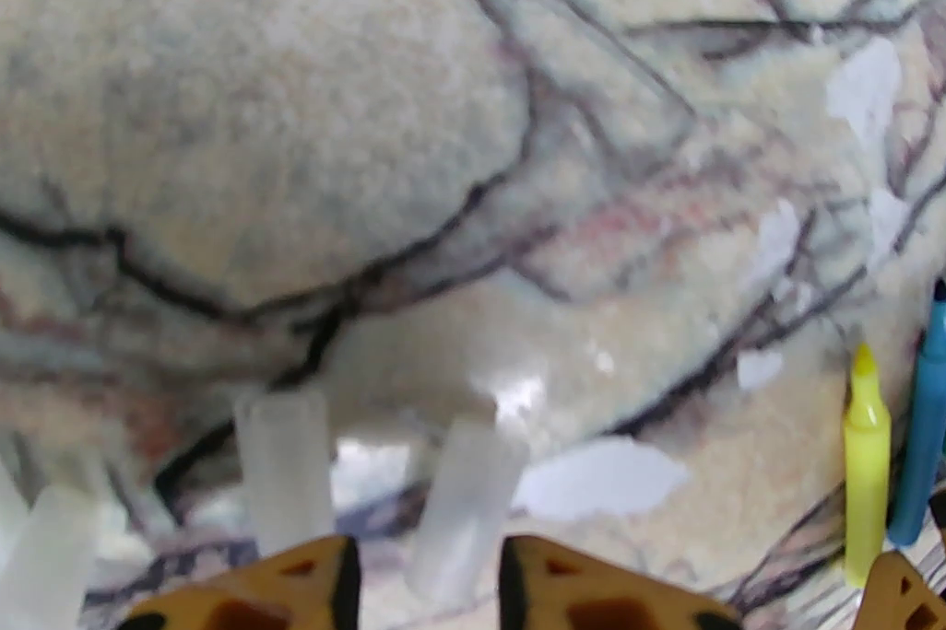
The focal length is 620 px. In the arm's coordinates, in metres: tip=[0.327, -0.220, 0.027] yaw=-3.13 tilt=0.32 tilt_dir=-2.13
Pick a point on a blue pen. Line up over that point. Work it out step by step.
Blue pen: at (939, 357)
Spot straight below the gripper: (381, 477)
Offset right in the picture ≈ 0.167 m
Offset up in the picture ≈ 0.007 m
Picture right, in the arm's axes = (cos(yaw), sin(yaw)) = (cos(-3.13), sin(-3.13)) = (-1.000, -0.012)
Picture up, in the arm's axes = (-sin(yaw), cos(yaw)) = (0.012, -1.000)
Move = offset right * picture right + offset up * picture up = 0.167 * (-1.000, -0.012) + 0.007 * (0.012, -1.000) = (-0.167, -0.009) m
New position = tip + move = (0.327, -0.220) + (-0.167, -0.009) = (0.160, -0.229) m
Distance to move = sqrt((-0.167)^2 + (-0.009)^2) = 0.167 m
Lined up already (within 0.02 m)? 0.167 >= 0.02, so no
